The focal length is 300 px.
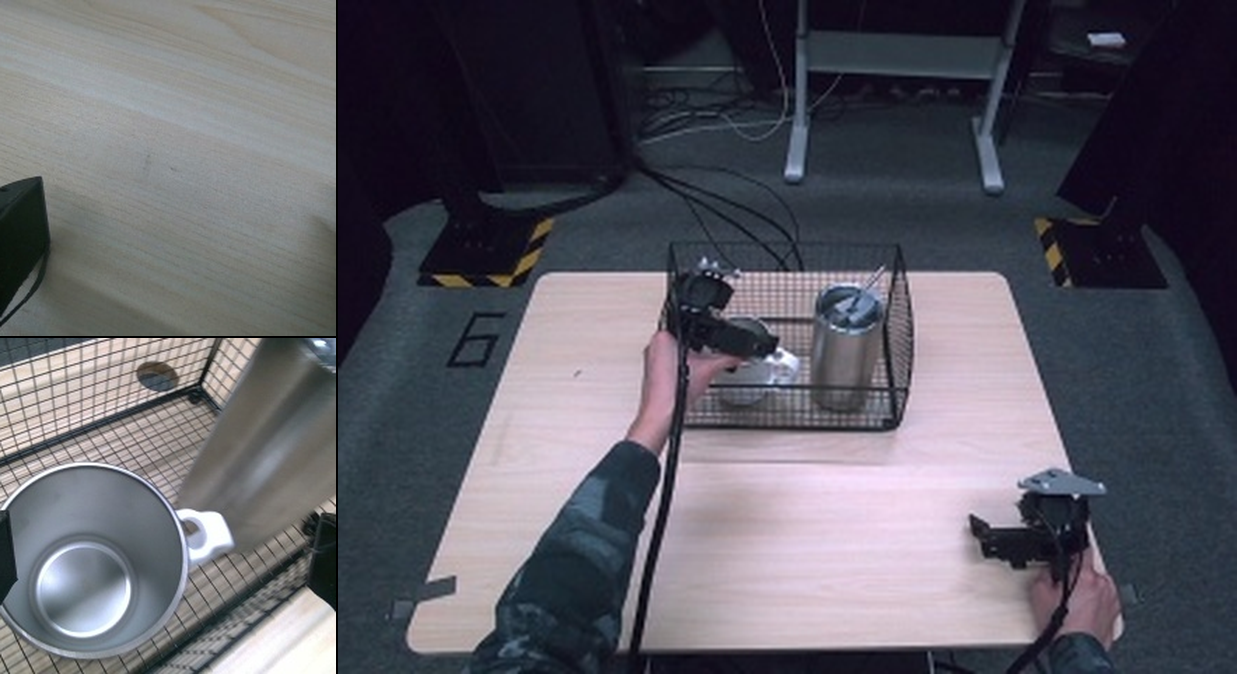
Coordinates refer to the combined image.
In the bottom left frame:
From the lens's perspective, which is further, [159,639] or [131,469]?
[131,469]

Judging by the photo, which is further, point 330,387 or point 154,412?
point 154,412

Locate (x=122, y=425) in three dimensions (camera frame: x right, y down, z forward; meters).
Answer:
(-0.046, -0.081, 0.302)

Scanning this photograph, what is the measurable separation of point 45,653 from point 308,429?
0.674 ft

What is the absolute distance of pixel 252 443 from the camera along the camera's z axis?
0.530 ft

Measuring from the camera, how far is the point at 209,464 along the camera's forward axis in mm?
201

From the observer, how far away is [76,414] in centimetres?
29.7

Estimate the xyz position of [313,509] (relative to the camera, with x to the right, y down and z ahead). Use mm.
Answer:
(84, 2, 187)

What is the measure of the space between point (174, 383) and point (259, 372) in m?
0.226

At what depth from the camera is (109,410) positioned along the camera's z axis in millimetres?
298

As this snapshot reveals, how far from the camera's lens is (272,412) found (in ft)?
0.477

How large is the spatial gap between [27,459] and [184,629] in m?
0.195

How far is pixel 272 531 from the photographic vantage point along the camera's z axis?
0.691 feet

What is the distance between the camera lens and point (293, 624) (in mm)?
255

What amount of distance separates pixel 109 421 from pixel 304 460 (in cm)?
20.1

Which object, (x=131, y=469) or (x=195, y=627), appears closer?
(x=195, y=627)

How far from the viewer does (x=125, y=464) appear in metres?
0.283
